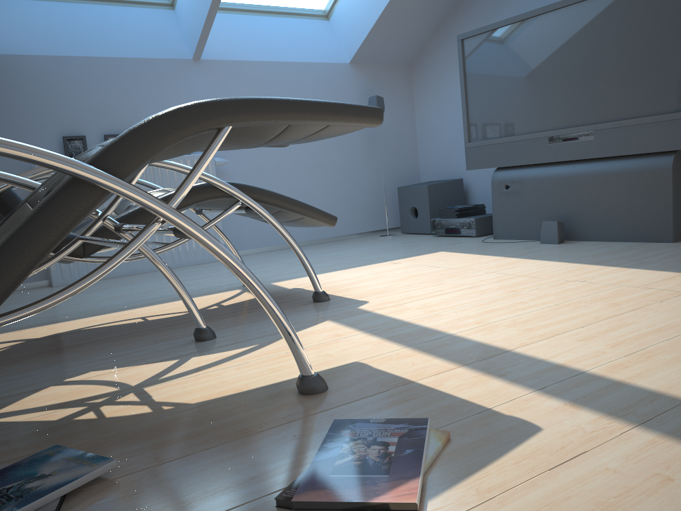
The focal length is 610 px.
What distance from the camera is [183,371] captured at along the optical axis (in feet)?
5.76

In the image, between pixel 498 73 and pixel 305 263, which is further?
pixel 498 73

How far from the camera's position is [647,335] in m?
1.66

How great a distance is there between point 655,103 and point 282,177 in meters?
2.74

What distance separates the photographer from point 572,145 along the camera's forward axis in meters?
3.71

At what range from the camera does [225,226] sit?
4700 millimetres

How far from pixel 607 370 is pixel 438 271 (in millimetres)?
1696

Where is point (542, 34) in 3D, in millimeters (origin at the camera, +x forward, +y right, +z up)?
(3777, 1255, 1375)

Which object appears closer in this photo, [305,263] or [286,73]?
[305,263]

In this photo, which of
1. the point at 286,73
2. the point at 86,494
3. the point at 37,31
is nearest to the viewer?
the point at 86,494

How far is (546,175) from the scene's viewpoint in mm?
3855

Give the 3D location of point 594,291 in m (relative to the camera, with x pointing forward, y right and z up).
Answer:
(2.28, 0.95, -0.13)

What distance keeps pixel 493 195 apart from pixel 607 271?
5.33 feet

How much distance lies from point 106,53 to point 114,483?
379 centimetres

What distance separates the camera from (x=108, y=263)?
1.27 metres

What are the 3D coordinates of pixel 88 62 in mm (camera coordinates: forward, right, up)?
(4122, -1707, 1304)

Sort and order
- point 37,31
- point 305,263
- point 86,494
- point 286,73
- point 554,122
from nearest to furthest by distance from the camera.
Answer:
1. point 86,494
2. point 305,263
3. point 554,122
4. point 37,31
5. point 286,73

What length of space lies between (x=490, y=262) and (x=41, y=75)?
309cm

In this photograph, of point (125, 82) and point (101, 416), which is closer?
point (101, 416)

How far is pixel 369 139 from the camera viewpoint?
5.38m

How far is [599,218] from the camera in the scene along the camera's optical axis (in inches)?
142

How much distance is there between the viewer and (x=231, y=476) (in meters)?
1.08

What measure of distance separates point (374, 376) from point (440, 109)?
4.19 metres
